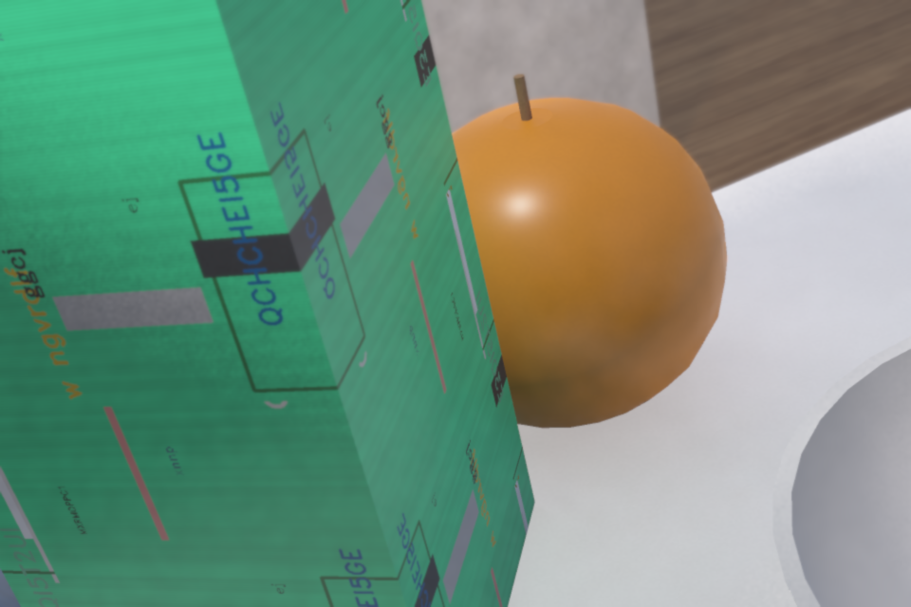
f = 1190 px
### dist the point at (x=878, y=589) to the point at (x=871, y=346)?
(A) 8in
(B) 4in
(B) 4in

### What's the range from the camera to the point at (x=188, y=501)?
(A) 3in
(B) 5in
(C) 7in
(C) 7in

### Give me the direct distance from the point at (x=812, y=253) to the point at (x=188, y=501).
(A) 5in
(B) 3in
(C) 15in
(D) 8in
(D) 8in

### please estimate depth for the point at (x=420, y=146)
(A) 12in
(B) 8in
(B) 8in

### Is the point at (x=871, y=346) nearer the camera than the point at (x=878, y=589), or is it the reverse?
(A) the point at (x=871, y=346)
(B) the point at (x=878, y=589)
(B) the point at (x=878, y=589)

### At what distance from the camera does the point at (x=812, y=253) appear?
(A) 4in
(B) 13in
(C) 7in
(B) 13in

